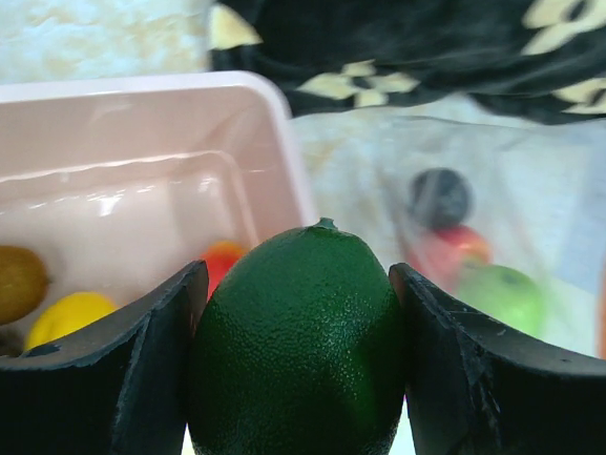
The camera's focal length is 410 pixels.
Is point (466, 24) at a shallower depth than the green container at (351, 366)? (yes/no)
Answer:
No green container in view, so I can't say.
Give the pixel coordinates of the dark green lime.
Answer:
(297, 388)
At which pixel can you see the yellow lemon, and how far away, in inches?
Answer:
(67, 322), 11.0 inches
